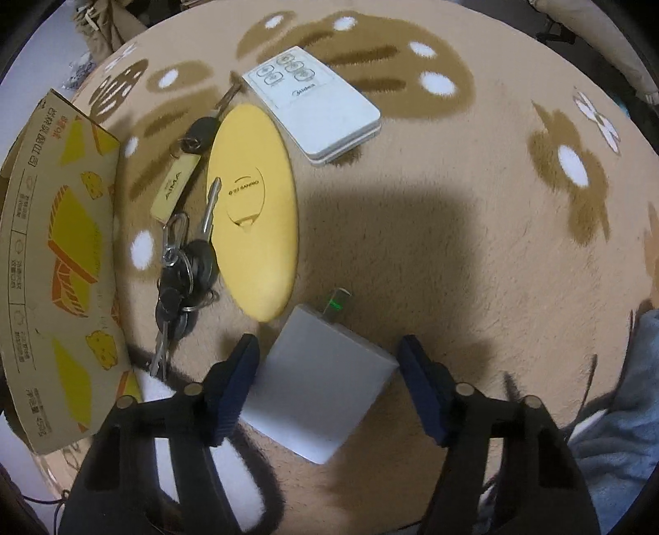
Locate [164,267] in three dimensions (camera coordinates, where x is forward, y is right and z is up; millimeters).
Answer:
(130, -98, 4)

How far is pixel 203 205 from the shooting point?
14.0 centimetres

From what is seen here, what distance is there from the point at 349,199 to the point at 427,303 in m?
0.066

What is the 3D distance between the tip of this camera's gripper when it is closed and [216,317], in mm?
65

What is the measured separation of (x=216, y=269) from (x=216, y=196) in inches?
1.70

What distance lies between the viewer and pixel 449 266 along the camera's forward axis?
11.8 centimetres

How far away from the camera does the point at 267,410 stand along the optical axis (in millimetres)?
98

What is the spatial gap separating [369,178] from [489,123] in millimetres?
97

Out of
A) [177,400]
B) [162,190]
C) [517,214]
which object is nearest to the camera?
[177,400]

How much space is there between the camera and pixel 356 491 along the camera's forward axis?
11.1cm

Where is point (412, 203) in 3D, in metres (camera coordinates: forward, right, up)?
(0.124, 0.044, 0.037)

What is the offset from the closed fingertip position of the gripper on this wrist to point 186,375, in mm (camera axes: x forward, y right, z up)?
(1, -88, -26)

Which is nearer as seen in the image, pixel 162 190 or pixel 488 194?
pixel 488 194

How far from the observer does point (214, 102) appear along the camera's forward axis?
0.488 feet

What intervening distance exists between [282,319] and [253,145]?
10.5 cm

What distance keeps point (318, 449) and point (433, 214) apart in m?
0.127

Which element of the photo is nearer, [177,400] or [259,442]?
[177,400]

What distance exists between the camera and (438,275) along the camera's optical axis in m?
0.118

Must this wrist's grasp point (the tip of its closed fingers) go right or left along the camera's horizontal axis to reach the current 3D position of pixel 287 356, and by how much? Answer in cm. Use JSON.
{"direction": "left", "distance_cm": 1.8}

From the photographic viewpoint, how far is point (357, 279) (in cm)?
12.4

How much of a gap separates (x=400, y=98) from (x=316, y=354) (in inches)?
6.19

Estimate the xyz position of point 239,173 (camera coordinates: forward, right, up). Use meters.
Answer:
(0.135, -0.052, 0.059)

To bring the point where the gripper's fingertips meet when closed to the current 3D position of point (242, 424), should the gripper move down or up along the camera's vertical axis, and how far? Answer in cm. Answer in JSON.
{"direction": "down", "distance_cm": 5.1}

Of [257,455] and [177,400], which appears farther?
[257,455]

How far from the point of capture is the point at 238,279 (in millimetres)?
128

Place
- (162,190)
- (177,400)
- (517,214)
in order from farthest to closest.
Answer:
(162,190) > (517,214) > (177,400)

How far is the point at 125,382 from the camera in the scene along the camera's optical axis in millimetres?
125
